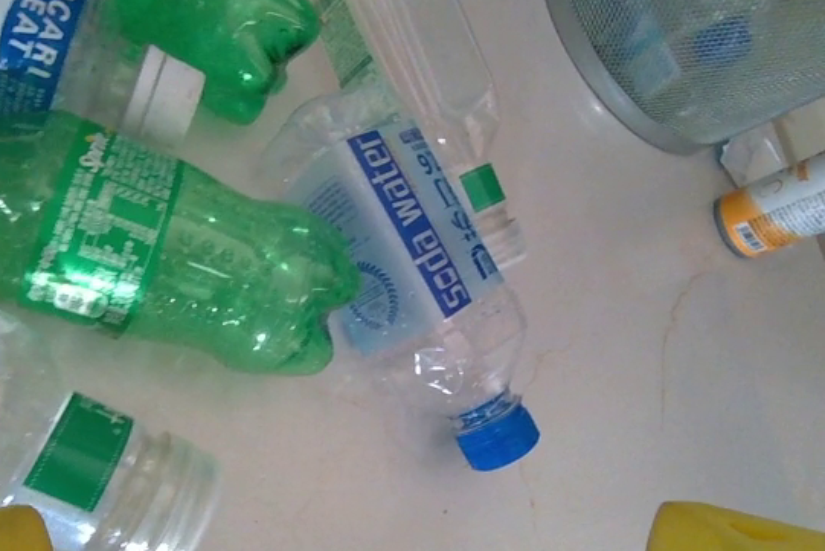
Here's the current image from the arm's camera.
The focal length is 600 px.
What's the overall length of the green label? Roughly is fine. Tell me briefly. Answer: Roughly 27 millimeters.
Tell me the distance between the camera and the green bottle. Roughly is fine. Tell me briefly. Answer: Depth: 169 millimeters.
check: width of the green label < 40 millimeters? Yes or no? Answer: Yes.
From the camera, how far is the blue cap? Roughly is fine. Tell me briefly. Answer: Maybe 237 millimeters.
